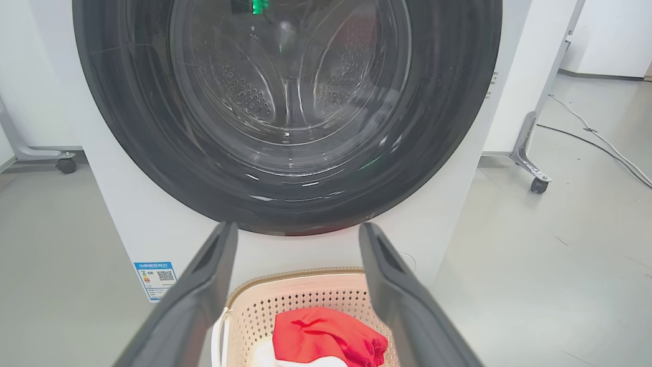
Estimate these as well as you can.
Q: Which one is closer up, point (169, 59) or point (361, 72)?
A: point (169, 59)
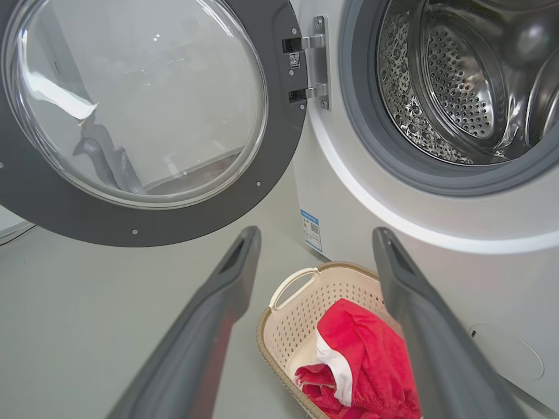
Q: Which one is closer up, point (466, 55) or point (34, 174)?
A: point (34, 174)
